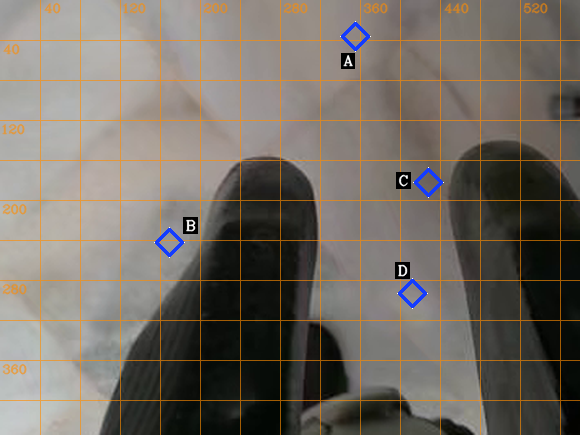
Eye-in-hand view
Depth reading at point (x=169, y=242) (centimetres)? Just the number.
66.0
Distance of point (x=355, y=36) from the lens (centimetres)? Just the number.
66.7
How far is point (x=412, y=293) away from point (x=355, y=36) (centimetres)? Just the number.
26.6
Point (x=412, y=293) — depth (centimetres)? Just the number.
65.9
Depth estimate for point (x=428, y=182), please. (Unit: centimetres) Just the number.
66.3
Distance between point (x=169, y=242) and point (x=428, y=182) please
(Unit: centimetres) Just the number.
26.4
